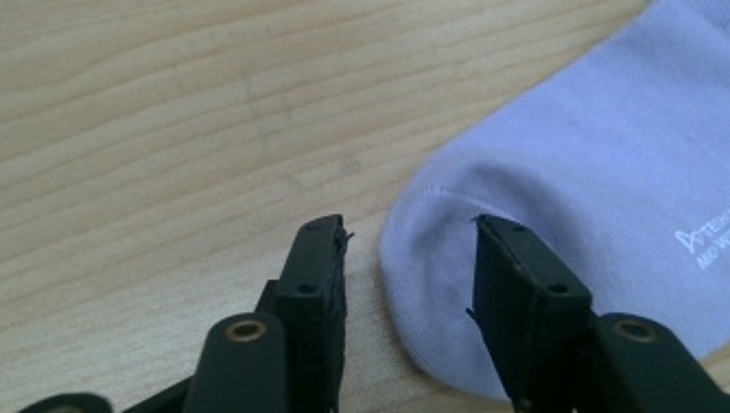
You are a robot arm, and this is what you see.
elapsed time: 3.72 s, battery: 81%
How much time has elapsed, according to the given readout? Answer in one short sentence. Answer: The elapsed time is 3.72 s.
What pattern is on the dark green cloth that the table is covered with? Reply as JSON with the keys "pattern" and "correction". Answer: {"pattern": null, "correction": "The table isn't covered with a dark green cloth; its surface is bare, light-coloured wood grain."}
How long would a straight line from point (416, 304) to the soft lilac sock at (608, 162) be? Answer: I get 3.0 in.
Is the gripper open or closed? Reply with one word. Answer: Open
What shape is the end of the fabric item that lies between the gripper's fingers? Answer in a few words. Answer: Rounded and curved
Determine whether point (416, 304) is positioned farther from the camera than the soft lilac sock at (608, 162). Answer: No.
